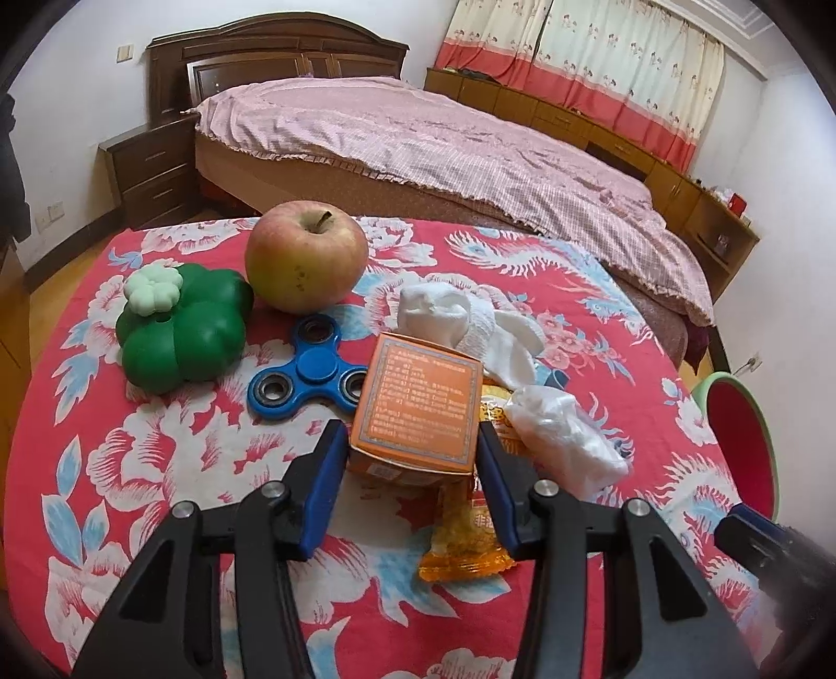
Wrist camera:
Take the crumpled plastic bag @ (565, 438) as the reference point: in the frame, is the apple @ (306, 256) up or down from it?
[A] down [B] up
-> B
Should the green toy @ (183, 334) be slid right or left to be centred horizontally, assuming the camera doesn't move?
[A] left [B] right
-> B
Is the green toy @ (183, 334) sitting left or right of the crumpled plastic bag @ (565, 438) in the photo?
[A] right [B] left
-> B
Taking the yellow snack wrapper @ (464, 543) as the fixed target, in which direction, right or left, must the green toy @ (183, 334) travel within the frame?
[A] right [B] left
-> A
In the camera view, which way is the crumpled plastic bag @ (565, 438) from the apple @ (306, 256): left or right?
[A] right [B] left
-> A
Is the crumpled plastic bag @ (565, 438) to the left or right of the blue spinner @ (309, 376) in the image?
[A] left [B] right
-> B
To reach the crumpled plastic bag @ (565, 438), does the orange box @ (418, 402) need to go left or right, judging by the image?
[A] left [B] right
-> B
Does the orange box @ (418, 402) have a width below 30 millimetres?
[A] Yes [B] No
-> B
